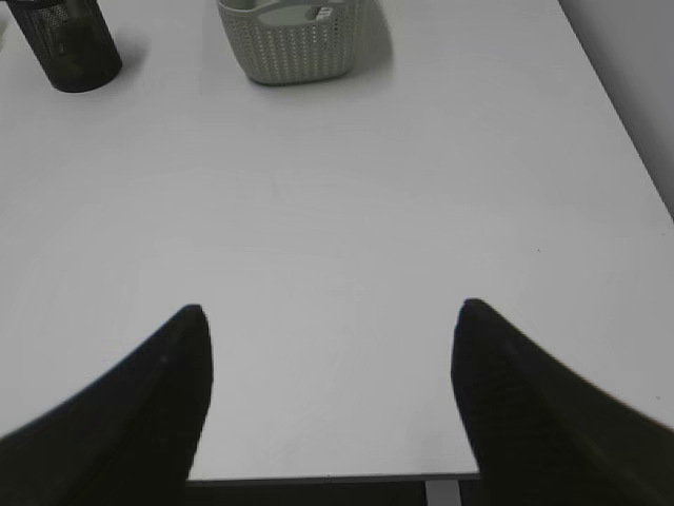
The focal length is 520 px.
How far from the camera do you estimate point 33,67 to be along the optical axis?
0.581m

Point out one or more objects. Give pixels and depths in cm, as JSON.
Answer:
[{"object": "basket", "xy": [296, 49], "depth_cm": 49.7}]

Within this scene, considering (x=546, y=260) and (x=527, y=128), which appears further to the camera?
(x=527, y=128)

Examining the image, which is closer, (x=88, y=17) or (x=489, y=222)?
(x=489, y=222)

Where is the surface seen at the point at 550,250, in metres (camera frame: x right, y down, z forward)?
(0.162, 0.013, 0.398)

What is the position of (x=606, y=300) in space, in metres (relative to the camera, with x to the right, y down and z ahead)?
(0.190, 0.048, 0.371)

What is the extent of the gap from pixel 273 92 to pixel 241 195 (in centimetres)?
14.3

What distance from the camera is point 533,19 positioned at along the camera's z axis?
0.587 m

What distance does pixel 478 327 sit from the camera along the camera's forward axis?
10.4cm

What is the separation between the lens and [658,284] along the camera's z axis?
14.85 inches

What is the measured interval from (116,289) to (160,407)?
1.109 ft

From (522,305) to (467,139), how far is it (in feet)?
0.571

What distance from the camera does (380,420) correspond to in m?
0.328

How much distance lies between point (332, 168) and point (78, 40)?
289 mm

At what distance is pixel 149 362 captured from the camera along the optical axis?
9.1cm

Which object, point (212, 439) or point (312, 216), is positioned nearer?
point (212, 439)

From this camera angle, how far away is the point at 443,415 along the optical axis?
32.7 cm

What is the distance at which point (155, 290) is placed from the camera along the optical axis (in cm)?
39.5
